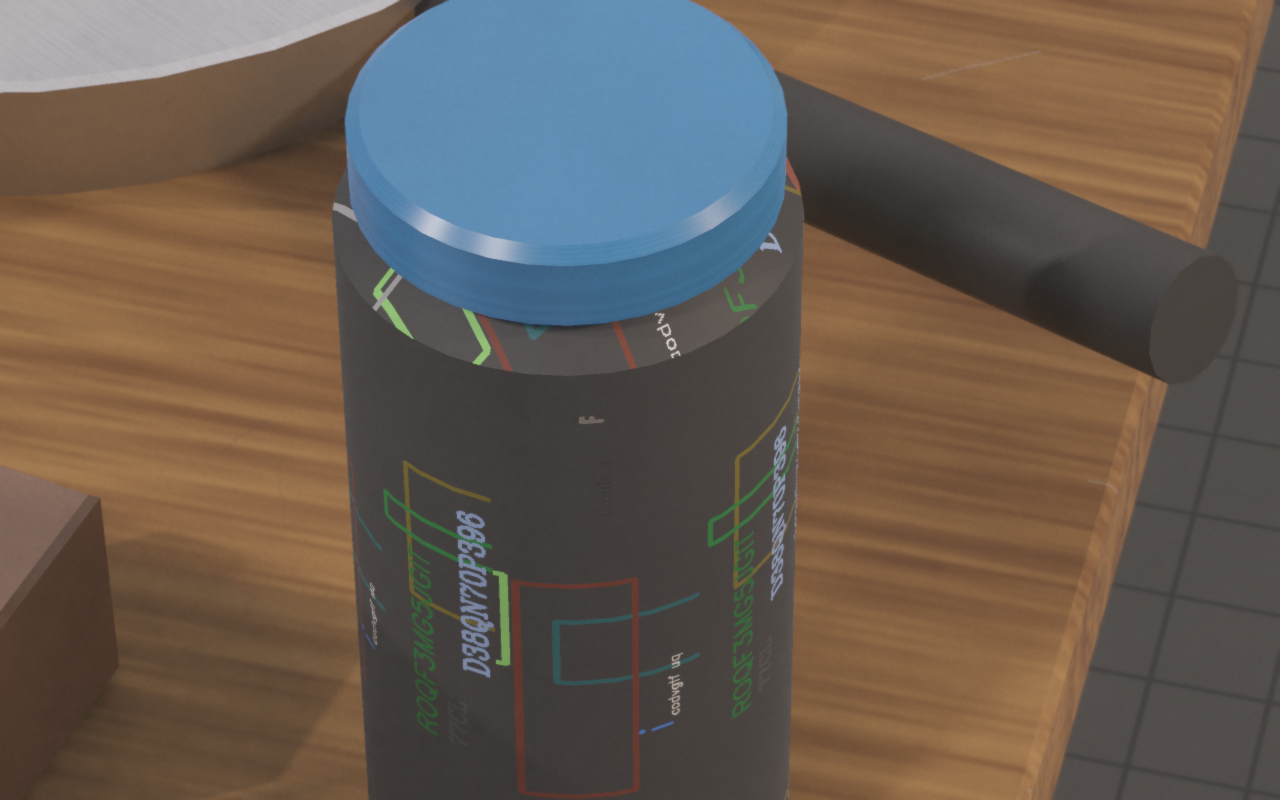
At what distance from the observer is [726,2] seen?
94.4cm

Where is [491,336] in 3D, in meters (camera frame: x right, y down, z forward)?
(-0.020, -0.009, 0.682)

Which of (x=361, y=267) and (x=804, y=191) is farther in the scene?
(x=804, y=191)

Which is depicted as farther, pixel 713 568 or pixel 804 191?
pixel 804 191

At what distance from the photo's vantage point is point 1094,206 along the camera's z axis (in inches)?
31.39

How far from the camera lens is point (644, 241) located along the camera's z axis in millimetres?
672

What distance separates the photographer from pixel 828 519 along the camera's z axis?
0.844 m

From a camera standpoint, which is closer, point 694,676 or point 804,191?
point 694,676

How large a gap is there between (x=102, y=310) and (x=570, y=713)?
187mm

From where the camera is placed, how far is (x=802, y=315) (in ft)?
2.891

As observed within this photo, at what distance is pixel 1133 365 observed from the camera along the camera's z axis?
78.6 centimetres

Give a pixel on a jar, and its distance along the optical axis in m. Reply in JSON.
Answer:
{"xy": [571, 403], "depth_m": 0.685}

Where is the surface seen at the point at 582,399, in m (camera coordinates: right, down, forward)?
(-0.008, 0.000, 0.684)

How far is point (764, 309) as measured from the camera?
69.2 centimetres

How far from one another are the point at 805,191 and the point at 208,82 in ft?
0.375

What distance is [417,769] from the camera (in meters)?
0.752

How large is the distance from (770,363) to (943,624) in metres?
0.136

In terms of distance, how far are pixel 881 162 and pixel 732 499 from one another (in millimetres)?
120
